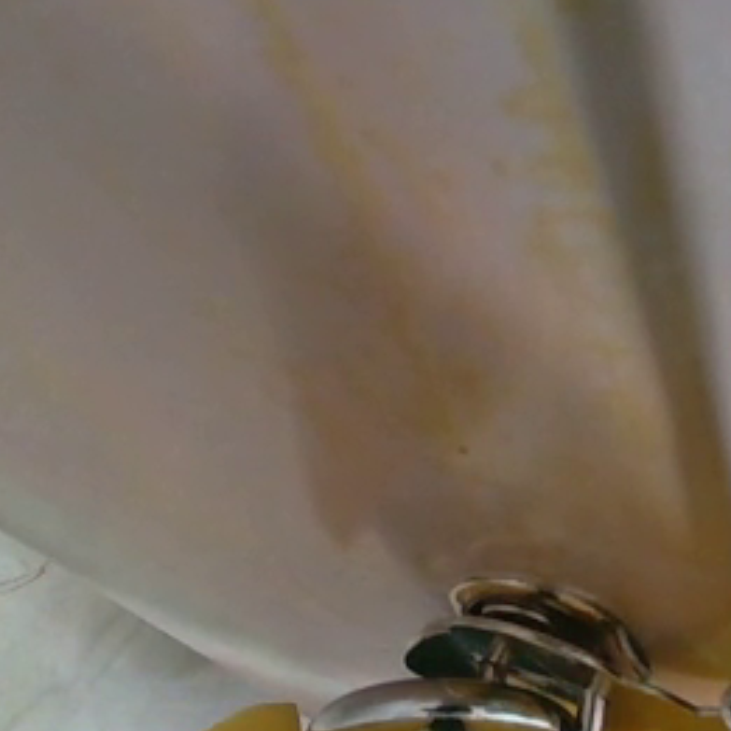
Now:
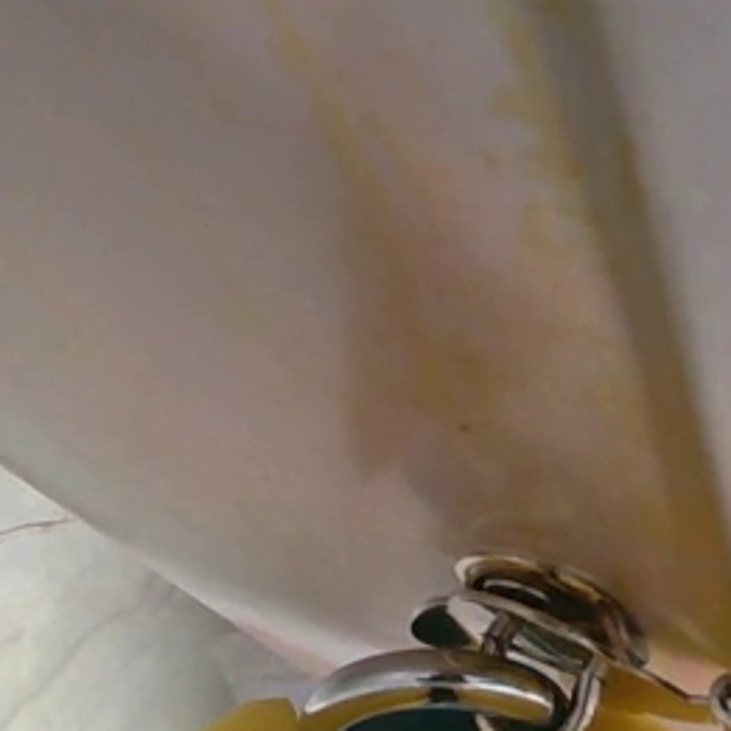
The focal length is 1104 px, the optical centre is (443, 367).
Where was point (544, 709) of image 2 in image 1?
moved
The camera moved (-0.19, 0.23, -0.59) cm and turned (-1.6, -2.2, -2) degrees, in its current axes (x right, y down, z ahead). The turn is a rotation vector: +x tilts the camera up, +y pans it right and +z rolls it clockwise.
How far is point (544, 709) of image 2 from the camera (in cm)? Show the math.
Same point in image 1: it moved, so can't triangulate
Estimated depth ≈ 7.8 cm
